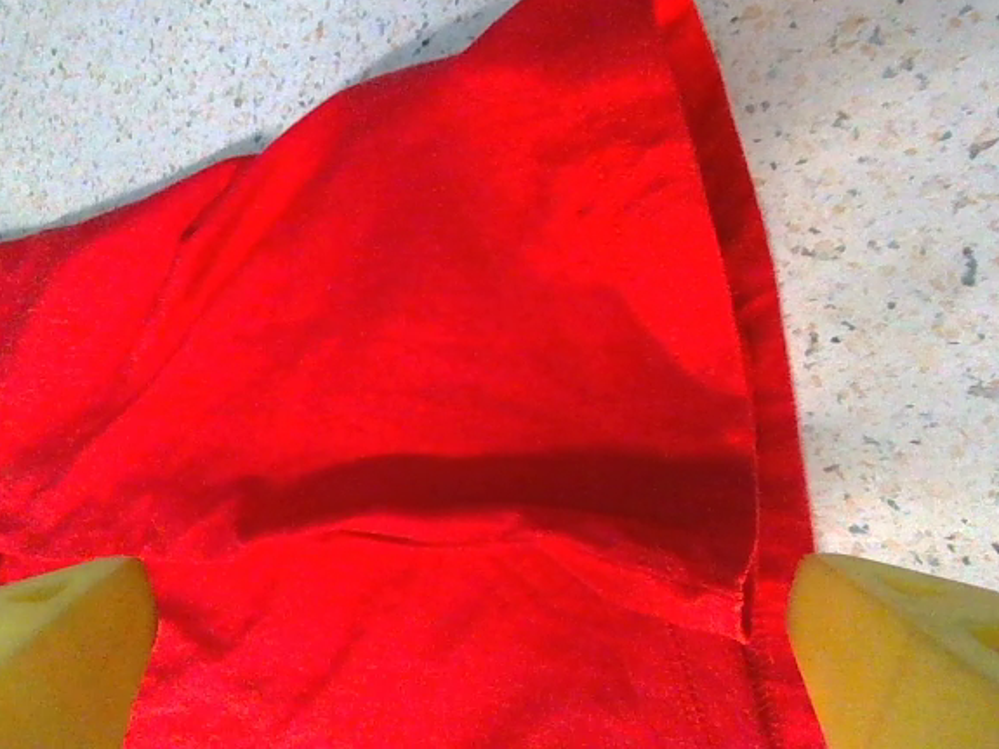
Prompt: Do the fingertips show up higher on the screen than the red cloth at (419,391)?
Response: no

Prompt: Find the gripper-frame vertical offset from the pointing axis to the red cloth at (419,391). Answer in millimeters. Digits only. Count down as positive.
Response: 28

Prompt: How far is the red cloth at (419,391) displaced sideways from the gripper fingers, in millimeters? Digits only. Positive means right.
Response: -13

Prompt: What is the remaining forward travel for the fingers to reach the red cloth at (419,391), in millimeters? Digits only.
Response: 101

